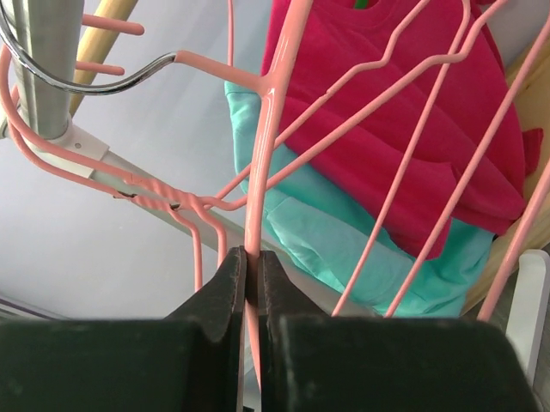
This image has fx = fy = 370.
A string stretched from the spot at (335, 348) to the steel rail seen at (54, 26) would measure fourteen centimetres.
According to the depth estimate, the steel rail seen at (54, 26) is twelve centimetres from the camera.
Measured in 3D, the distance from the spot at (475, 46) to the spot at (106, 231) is sixty-four centimetres.
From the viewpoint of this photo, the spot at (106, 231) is sixty-six centimetres away.
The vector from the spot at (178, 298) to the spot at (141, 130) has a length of thirty-seven centimetres.
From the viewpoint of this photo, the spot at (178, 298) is seventy-seven centimetres away.
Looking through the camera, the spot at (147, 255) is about seventy-one centimetres away.
